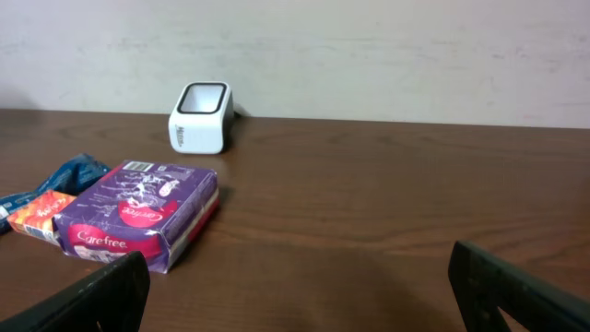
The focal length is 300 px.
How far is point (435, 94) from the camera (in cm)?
55.9
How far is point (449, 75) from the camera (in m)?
0.54
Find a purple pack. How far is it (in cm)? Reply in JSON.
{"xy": [142, 212], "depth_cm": 28.0}
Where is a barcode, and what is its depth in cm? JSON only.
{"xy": [140, 166], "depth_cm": 34.9}
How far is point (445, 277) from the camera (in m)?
0.28
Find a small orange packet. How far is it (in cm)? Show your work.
Location: (29, 220)
Opposite edges: (32, 235), (47, 191)
Size in the image = √((47 - 32)² + (235 - 191)²) = 46 px
Physical size ≈ 5.0 cm
Distance = focal length × physical size / size in the image = 300 × 5.0 / 46 = 32.6 cm
